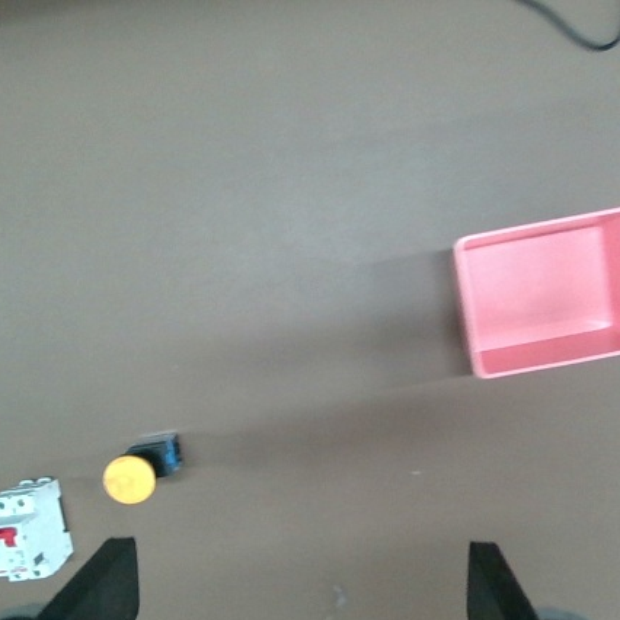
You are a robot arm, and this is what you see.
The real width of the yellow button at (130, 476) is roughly 40 millimeters.
